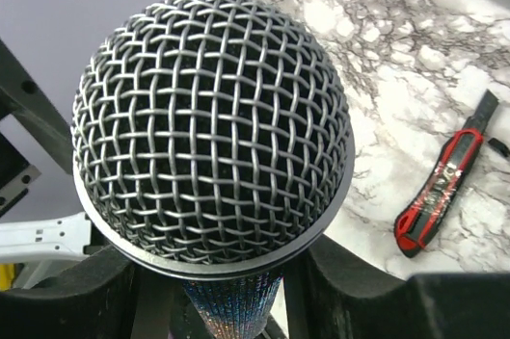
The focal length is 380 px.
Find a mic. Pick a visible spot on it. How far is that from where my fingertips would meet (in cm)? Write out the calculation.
Where the fingertips would meet: pixel (230, 209), depth ≈ 14.9 cm
Mic: pixel (212, 137), depth ≈ 6.7 cm
Forward = object depth − fingertip depth = 6.7 − 14.9 = -8.2 cm
Right of the fingertips ≈ 0.0 cm
Down from the fingertips ≈ -2.4 cm
Straight-line distance = √(forward² + right² + down²) = √((-8.2)² + 0.0² + (-2.4)²) = 8.5 cm
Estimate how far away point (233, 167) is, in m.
0.068
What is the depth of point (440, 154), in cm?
39.6
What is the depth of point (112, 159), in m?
0.071
